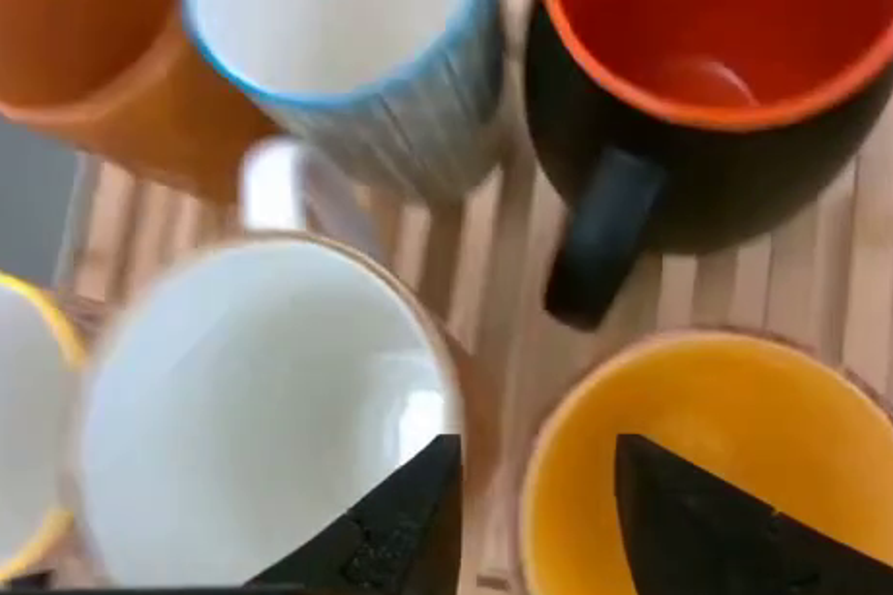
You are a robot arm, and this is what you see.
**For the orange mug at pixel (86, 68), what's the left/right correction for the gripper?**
Left 15.5 cm.

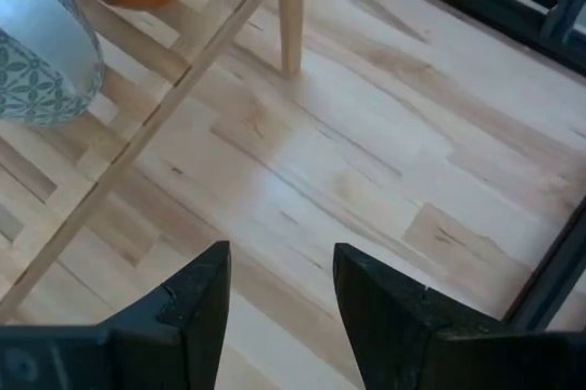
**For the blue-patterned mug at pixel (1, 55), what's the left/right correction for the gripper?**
Left 10.3 cm.

